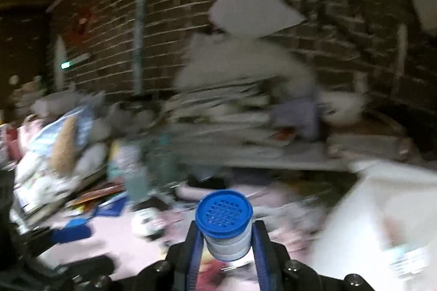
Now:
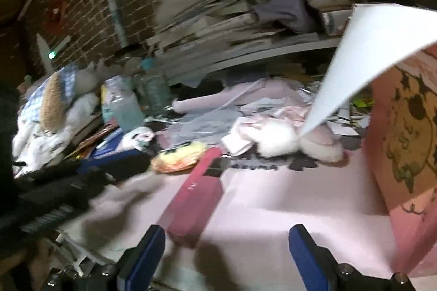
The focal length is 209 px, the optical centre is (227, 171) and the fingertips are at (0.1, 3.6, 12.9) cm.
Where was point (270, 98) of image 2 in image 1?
[268, 206]
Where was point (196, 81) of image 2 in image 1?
[205, 171]
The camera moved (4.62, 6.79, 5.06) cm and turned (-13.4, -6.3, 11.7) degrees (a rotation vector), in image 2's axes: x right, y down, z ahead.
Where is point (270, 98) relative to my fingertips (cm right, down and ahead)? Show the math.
Match in image 1: (268, 206)
Lens distortion: too large to triangulate
Depth ≈ 29.2 cm
Right of the camera ≈ 6.3 cm
Down from the camera ≈ -10.9 cm
Offset = (right, down, depth) - fingertips = (6.3, -10.9, 29.2) - (0.1, 3.6, 12.9) = (6.2, -14.5, 16.3) cm
Between the fingers? no
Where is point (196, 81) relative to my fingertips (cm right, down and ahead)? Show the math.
Match in image 1: (205, 171)
Lens distortion: too large to triangulate
Depth ≈ 31.2 cm
Right of the camera ≈ -5.0 cm
Down from the camera ≈ -14.6 cm
Offset = (right, down, depth) - fingertips = (-5.0, -14.6, 31.2) - (0.1, 3.6, 12.9) = (-5.1, -18.2, 18.3) cm
Between the fingers? no
